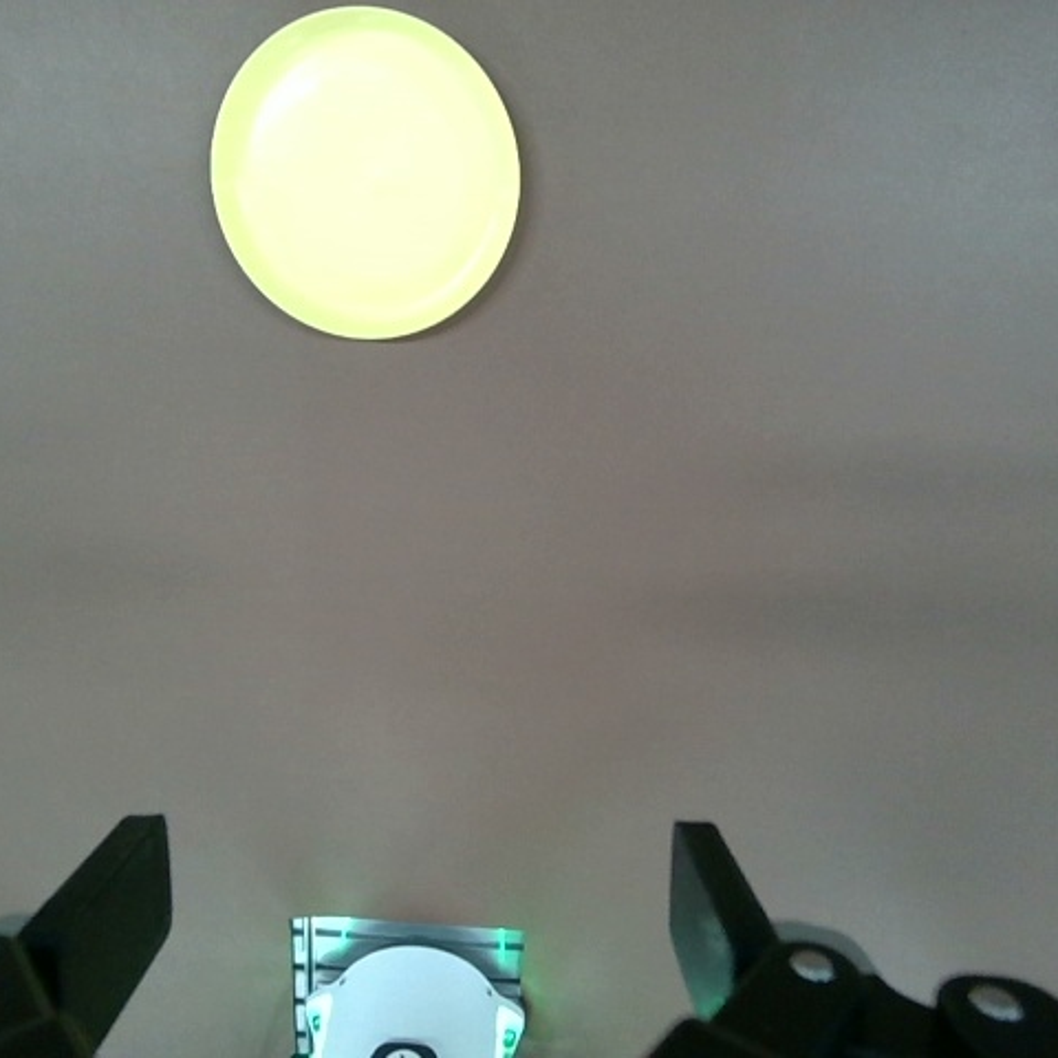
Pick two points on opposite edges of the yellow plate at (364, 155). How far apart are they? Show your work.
Actual size ≈ 18.4 cm
Edge pixels: (212, 173), (519, 173)
Size in pixels = 519 − 212 = 307 px
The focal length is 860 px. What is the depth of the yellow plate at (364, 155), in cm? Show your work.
Depth = focal length × actual size ÷ size in pixels = 860 × 18.4 ÷ 307 = 51.5 cm
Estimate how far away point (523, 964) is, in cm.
71.9
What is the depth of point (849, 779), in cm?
64.8
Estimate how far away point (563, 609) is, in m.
0.611
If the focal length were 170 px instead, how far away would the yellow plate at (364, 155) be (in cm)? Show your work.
Depth = focal length × actual size ÷ size in pixels = 170 × 18.4 ÷ 307 = 10.2 cm
